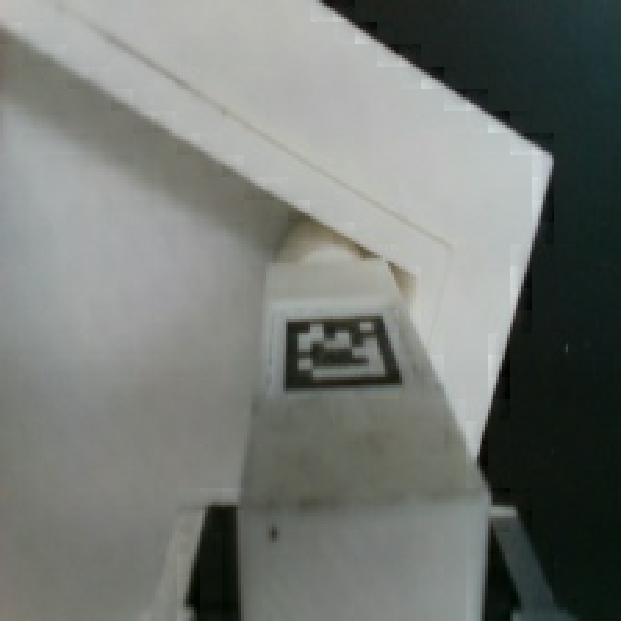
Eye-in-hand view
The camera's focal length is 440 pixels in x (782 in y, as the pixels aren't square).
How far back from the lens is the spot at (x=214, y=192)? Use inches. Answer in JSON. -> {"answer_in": 5.3}
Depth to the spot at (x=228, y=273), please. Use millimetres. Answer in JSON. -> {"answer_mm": 139}
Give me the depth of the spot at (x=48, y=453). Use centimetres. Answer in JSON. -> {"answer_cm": 14.6}
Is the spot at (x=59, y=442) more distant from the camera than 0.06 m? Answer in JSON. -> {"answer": true}
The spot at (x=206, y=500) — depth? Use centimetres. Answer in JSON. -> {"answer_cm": 15.2}
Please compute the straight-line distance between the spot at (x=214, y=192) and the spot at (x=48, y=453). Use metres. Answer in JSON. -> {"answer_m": 0.076}
